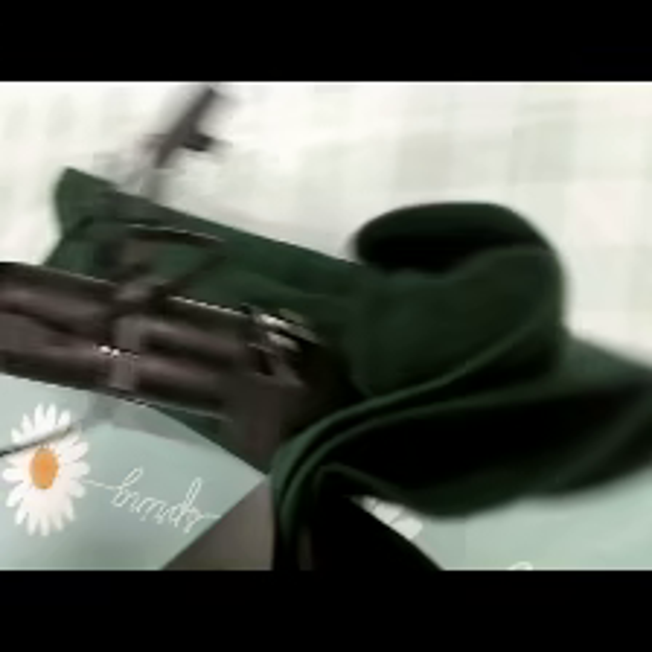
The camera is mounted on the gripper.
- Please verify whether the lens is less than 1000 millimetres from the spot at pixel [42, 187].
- Yes.
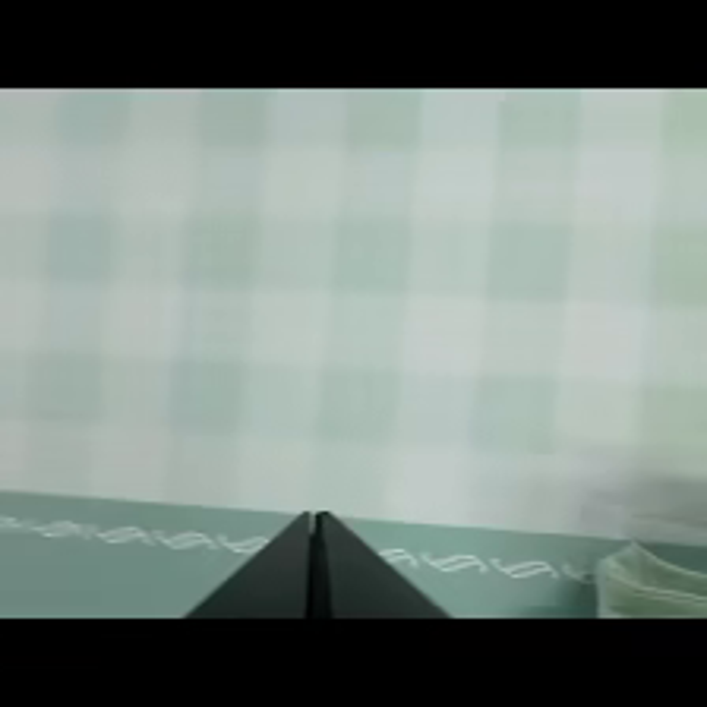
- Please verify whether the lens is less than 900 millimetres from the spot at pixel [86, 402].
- Yes.
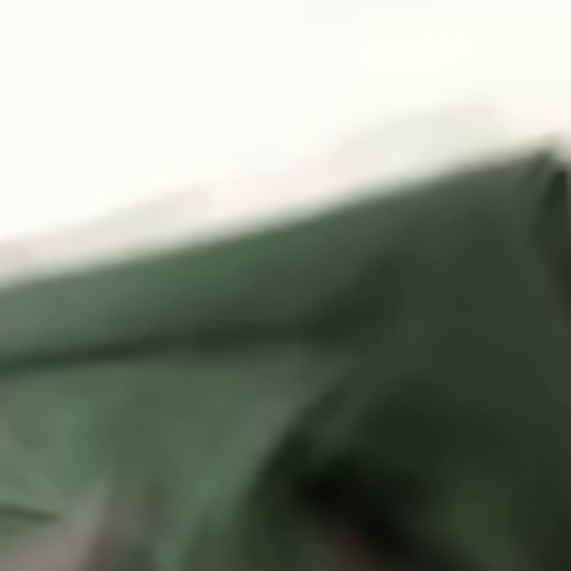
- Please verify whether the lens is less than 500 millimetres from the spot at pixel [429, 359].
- Yes.
